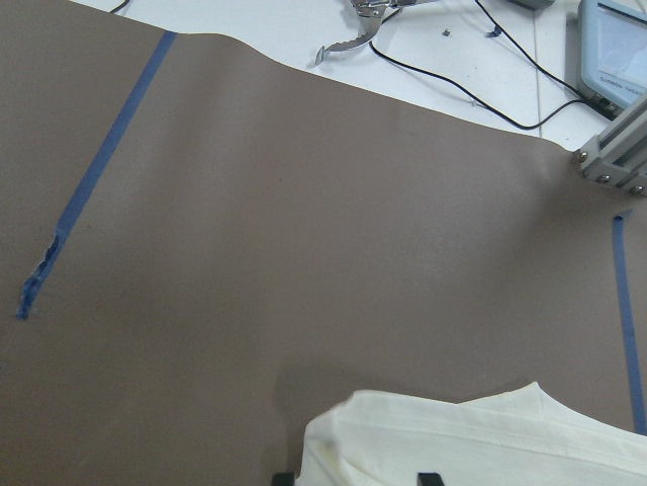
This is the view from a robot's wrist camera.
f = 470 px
**Question:** Please report the distance between the lens and the spot at pixel (98, 135).
Options: 32.7 centimetres | 57.6 centimetres
**Answer:** 32.7 centimetres

**Question:** Please report the distance between the lens and the spot at pixel (439, 164).
Options: 38.0 centimetres | 134.6 centimetres | 71.5 centimetres | 20.2 centimetres
**Answer:** 38.0 centimetres

**Question:** Please report the distance between the lens and the spot at pixel (574, 143).
Options: 57.9 centimetres | 34.5 centimetres | 97.0 centimetres
**Answer:** 57.9 centimetres

**Question:** Please report the distance between the lens and the spot at pixel (400, 102).
Options: 9.3 centimetres | 40.4 centimetres | 4.4 centimetres | 19.4 centimetres
**Answer:** 40.4 centimetres

**Question:** Please report the distance between the lens and the spot at pixel (548, 108).
Options: 60.1 centimetres | 36.9 centimetres
**Answer:** 60.1 centimetres

